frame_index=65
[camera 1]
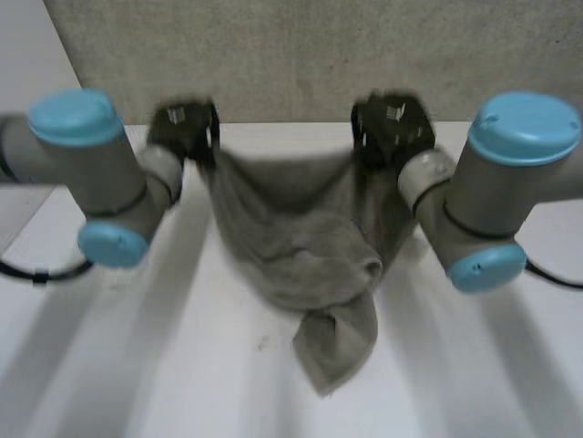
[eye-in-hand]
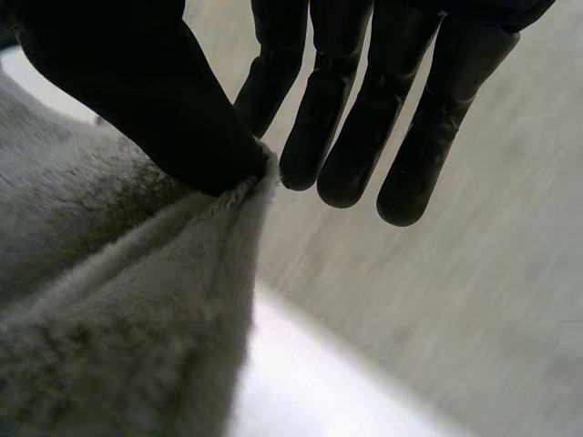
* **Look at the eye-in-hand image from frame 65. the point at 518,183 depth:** 20 in
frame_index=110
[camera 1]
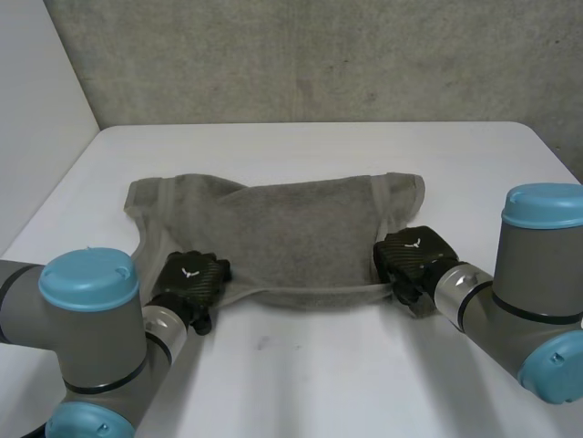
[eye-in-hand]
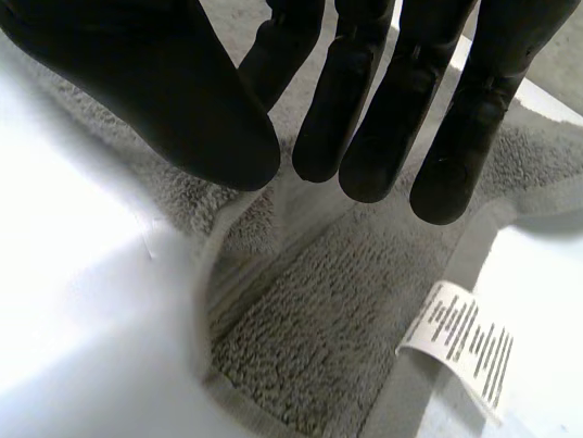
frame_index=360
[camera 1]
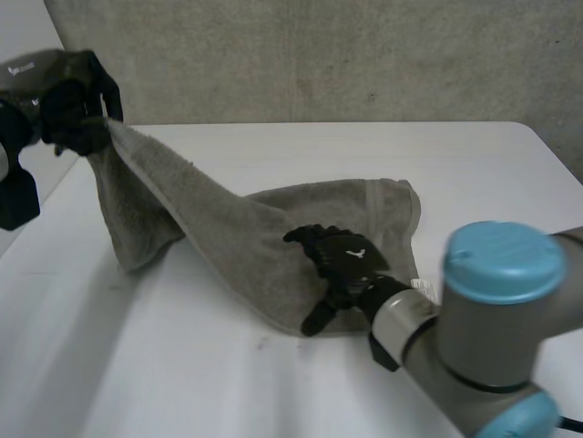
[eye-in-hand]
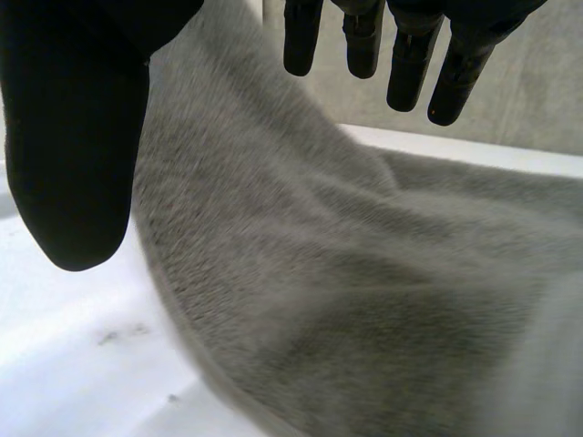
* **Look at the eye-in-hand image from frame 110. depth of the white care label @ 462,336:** 6 in
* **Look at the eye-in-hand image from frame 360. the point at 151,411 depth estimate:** 8 in
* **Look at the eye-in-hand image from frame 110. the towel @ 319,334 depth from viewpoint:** 6 in
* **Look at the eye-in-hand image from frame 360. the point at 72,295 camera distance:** 12 in
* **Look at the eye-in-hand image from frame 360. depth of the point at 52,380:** 9 in
